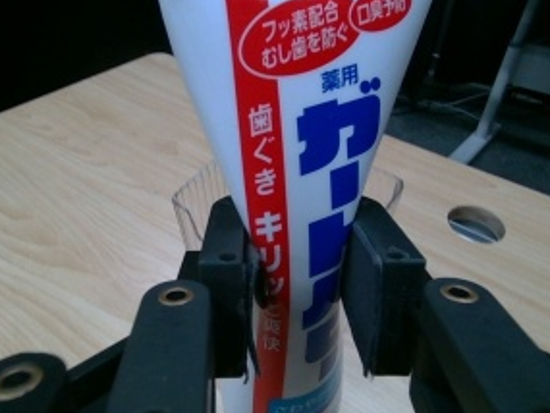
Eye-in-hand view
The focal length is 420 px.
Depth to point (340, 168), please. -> I'd say 7.7 cm.
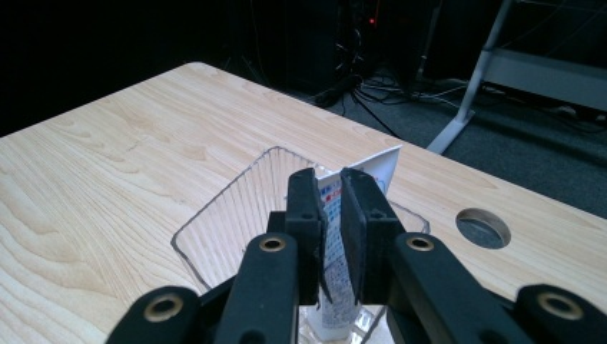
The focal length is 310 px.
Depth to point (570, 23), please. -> I'd say 125.3 cm.
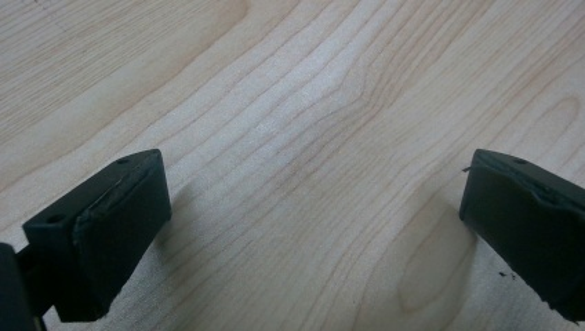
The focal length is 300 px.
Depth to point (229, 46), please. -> I'd say 12.7 cm.
